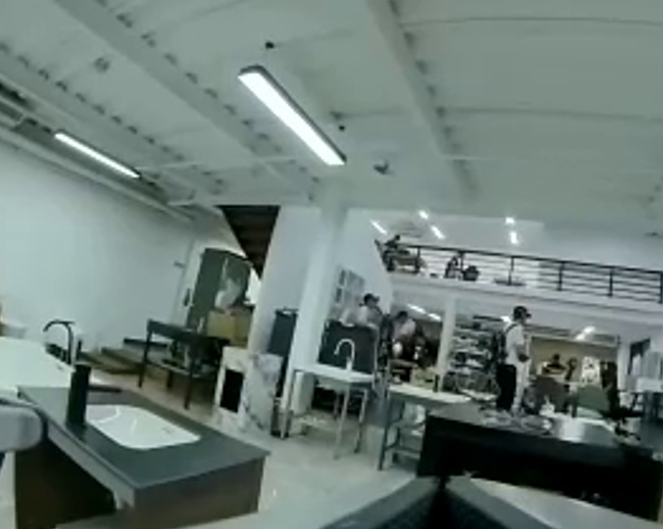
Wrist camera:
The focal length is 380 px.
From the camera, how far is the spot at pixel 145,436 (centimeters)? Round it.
Approximately 114 cm
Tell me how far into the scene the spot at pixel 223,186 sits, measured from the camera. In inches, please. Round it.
Approximately 194 in
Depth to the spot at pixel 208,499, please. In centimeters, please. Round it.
Approximately 100 cm
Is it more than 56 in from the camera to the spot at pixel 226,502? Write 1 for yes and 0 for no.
0
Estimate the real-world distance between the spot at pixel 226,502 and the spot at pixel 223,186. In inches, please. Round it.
Approximately 170 in
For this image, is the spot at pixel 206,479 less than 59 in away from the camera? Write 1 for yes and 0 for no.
1
